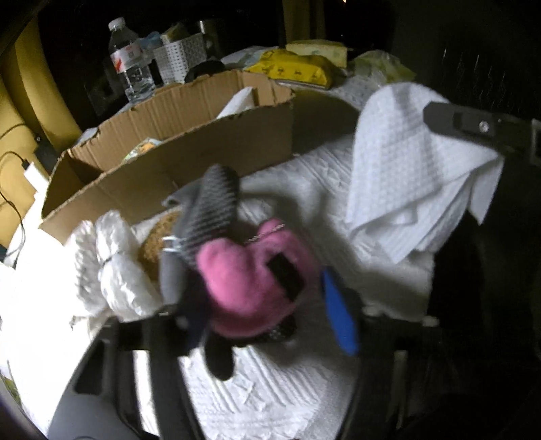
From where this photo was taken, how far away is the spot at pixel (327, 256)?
14.5 cm
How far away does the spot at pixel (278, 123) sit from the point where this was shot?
15.6 cm
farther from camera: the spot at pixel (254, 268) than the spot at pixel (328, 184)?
nope
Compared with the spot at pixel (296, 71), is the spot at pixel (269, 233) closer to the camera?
yep
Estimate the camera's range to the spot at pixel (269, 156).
18.4 cm
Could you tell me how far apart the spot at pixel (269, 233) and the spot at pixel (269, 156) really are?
9.3 cm
